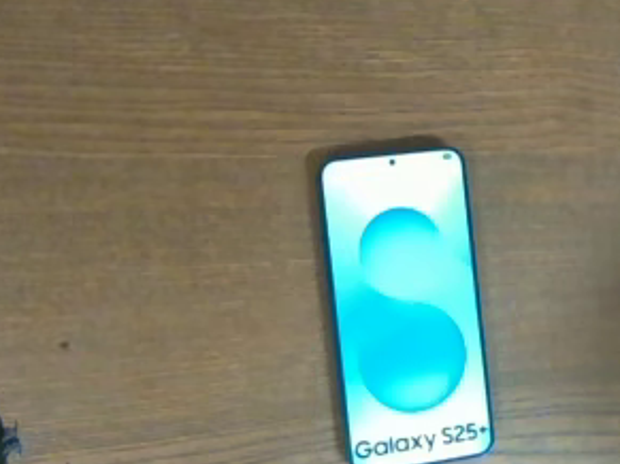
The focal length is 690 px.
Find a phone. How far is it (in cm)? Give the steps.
Position in the image: (395, 196)
Edge pixels: (335, 318), (479, 302)
Apparent size = √((479 − 335)² + (318 − 302)²) = 145 px
Real size ≈ 7.4 cm
Depth = focal length × real size / apparent size = 690 × 7.4 / 145 = 35.2 cm
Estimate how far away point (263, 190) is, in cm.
34.5
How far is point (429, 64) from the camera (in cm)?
36.3
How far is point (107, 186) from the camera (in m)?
0.332
